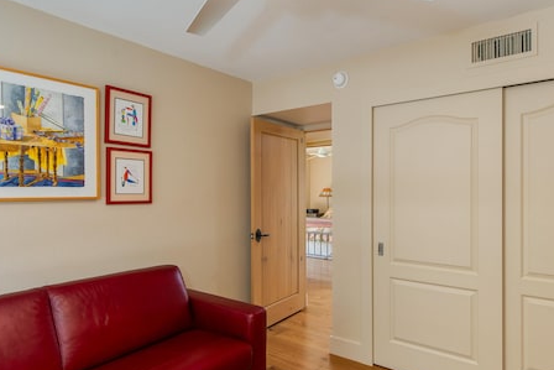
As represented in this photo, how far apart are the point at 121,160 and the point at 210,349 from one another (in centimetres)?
145

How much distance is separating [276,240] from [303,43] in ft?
6.30

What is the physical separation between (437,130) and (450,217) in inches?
24.1

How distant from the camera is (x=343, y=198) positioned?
280 centimetres

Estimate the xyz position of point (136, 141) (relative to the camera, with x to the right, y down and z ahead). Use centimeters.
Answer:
(-101, -31, 271)

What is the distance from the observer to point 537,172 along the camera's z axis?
193cm

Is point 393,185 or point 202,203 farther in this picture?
point 202,203

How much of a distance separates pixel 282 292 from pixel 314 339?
665 mm

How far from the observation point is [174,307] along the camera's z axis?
94.4 inches

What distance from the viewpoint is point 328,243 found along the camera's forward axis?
20.9ft

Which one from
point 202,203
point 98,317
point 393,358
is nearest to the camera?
point 98,317

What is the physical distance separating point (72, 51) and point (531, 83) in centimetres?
289

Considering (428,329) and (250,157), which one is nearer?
(428,329)

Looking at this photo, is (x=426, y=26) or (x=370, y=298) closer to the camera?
(x=426, y=26)

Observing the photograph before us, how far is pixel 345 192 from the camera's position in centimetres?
278

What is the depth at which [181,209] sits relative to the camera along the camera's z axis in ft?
9.74

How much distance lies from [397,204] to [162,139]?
1.90 m

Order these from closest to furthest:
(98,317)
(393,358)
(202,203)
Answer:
(98,317), (393,358), (202,203)

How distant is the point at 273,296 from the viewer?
3.54m

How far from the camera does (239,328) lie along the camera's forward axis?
2.20 meters

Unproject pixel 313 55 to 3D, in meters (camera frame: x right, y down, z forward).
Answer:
(0.30, -1.02, 2.75)

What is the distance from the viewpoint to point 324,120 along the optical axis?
3.71 meters

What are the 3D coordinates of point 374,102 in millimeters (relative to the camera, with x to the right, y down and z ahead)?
(758, -637, 2609)
